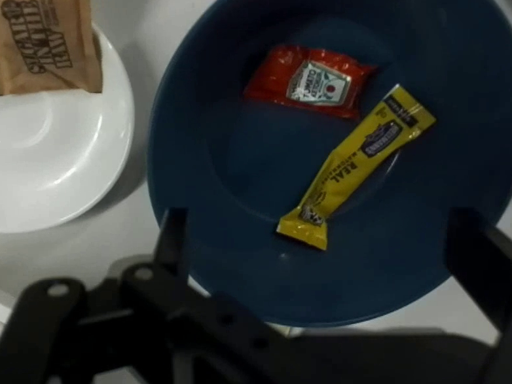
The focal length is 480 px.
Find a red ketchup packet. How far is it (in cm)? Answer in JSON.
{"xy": [310, 80], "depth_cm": 25.6}
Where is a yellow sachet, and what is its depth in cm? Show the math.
Location: (355, 165)
Opposite edges: (296, 239), (415, 100)
Span in pixels = √((415 - 296)² + (239 - 100)²) = 183 px
Real span ≈ 10.2 cm
Distance from the camera = focal length × real span / span in pixels = 480 × 10.2 / 183 = 26.8 cm
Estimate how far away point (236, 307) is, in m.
0.095
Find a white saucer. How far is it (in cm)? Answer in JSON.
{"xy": [4, 180], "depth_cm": 24.8}
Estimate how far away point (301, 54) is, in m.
0.249
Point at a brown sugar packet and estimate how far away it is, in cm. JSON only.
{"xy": [41, 26], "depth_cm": 21.5}
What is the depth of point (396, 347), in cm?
9.2
